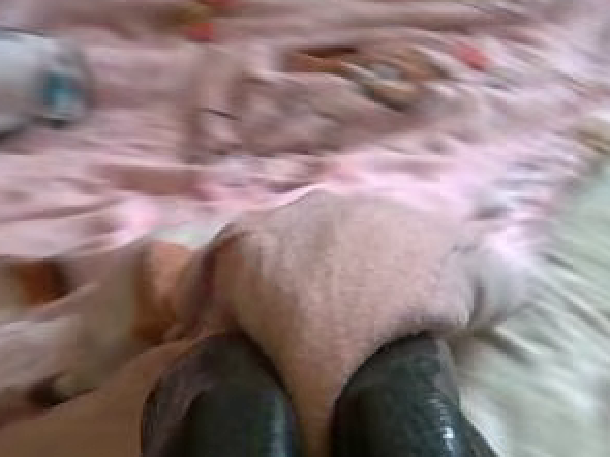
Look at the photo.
What's the distance from my viewpoint to the pink cartoon-print blanket at <265, 135>, in cm? Answer: 67.4cm
By what amount is point <209, 89> deeper than point <360, 238>, in cm? Answer: 63.6cm
Need to know if point <540, 278> is further from the camera than point <364, 319>. Answer yes or no. Answer: yes
